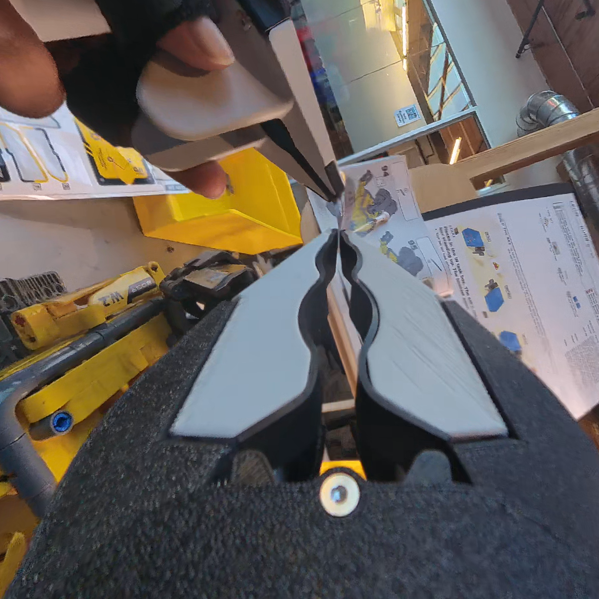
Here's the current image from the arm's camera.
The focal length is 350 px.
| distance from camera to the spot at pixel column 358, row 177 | 39.2 centimetres |
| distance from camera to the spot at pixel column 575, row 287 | 45.0 centimetres |
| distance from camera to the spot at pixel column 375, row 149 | 388.5 centimetres |
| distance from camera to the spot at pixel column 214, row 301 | 15.3 centimetres |
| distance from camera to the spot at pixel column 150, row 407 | 7.5 centimetres |
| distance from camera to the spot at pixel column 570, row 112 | 248.3 centimetres |
